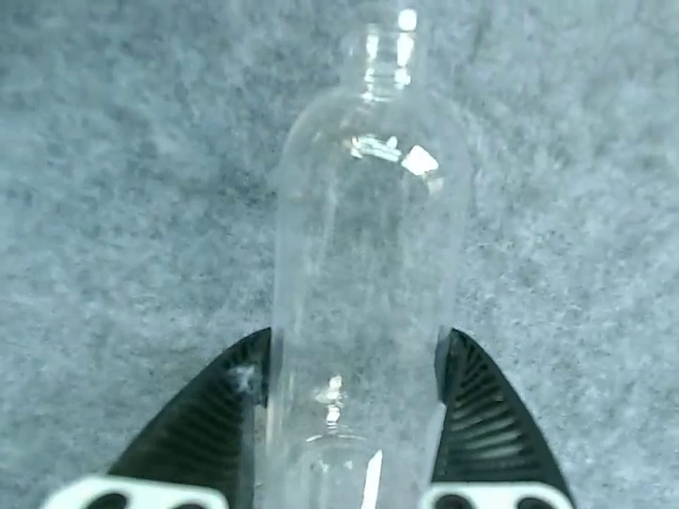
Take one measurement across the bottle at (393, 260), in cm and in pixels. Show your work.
True size ≈ 5.1 cm
Endpoints: (275, 255), (458, 263)
Apparent size = sqrt((458 - 275)^2 + (263 - 255)^2) = 183 px
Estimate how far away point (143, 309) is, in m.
0.125
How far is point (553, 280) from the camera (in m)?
0.140
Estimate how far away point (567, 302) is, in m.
0.143
